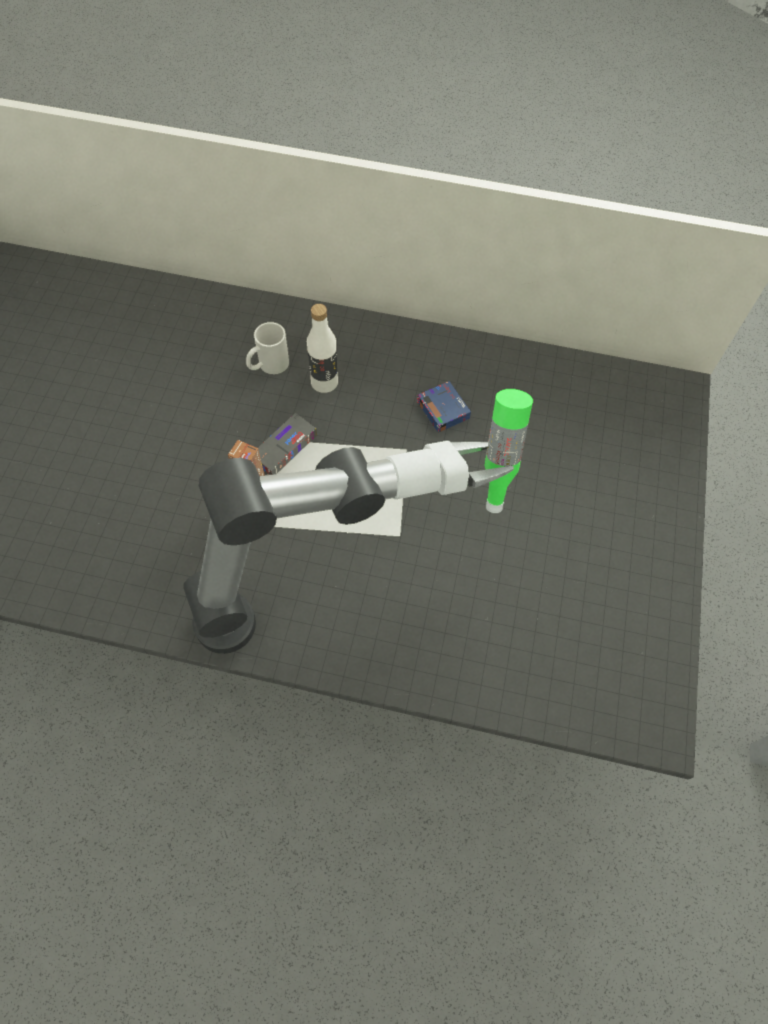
Q1. Measure the straight-line distance from the bottle near (322, 352) to the mug near (270, 354). Tell me briefly.
A1. Around 0.14 m.

Q2. does the spot at (514, 443) exceed 0.7 m in distance from the camera
(Y/N)
A2. Y

Q3. camera distance: the box near (285, 444) less than the spot at (495, 740)? (Y/N)
A3. Y

Q4. Say the depth of the mug near (270, 354). Answer in a sentence.
A4. The camera is 1.71 m from the mug near (270, 354).

Q5. Of the spot at (757, 123) and the bottle near (322, 352), which one is farther from the camera? Tell me briefly.
A5. the spot at (757, 123)

